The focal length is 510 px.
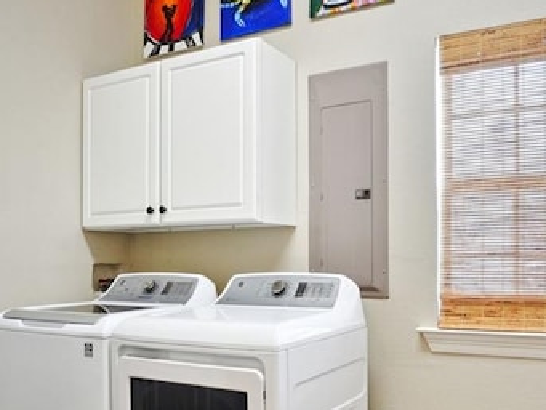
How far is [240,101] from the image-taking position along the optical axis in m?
2.27

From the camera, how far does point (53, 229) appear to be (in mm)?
2593

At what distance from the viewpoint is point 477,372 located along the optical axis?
6.23 ft

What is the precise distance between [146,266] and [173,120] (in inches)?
35.1

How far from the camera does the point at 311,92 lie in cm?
245

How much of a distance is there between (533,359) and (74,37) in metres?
2.62

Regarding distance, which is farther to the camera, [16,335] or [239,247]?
[239,247]

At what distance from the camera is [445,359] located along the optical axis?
197 cm

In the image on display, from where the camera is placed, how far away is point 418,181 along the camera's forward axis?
6.94 feet

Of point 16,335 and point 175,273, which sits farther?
point 175,273

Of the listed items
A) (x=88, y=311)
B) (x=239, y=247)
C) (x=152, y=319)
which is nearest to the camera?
(x=152, y=319)

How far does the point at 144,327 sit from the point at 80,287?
3.57ft

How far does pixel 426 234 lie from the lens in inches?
81.8

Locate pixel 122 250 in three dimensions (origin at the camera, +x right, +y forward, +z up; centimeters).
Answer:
(-82, 294, -27)

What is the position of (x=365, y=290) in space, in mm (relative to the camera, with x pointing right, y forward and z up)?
(416, 2188, -381)

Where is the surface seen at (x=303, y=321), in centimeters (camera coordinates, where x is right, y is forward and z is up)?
(11, 166, -39)

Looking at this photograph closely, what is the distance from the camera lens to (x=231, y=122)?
2.28 m

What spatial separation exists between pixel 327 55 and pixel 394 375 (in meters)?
1.49

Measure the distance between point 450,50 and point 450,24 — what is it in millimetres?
112

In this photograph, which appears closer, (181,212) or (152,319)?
(152,319)

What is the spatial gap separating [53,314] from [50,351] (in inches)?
5.4

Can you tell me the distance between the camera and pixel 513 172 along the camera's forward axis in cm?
191

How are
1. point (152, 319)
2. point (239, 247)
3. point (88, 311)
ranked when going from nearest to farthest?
1. point (152, 319)
2. point (88, 311)
3. point (239, 247)
